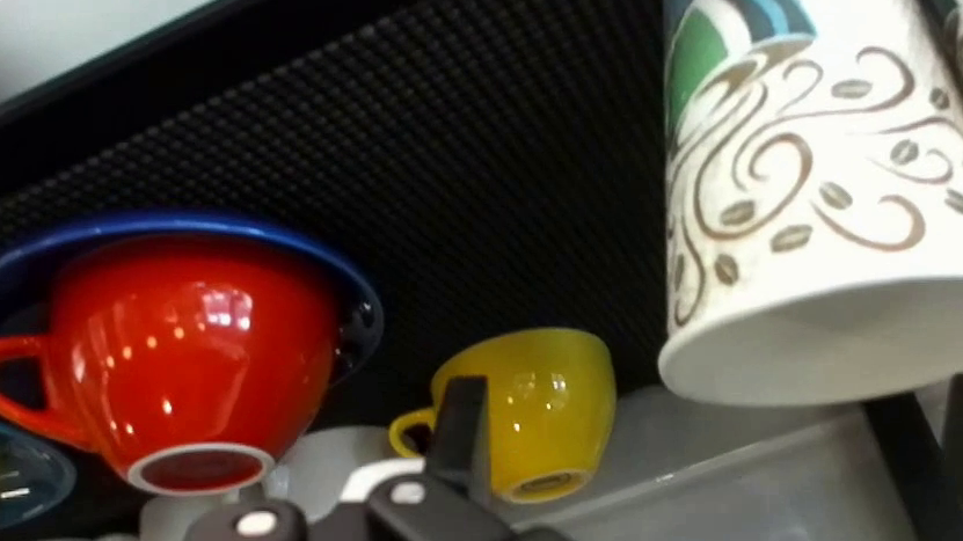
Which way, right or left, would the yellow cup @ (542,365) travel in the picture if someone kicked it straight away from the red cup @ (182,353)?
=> Right
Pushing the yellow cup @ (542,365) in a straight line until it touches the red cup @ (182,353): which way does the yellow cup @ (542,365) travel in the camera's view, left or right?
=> Left
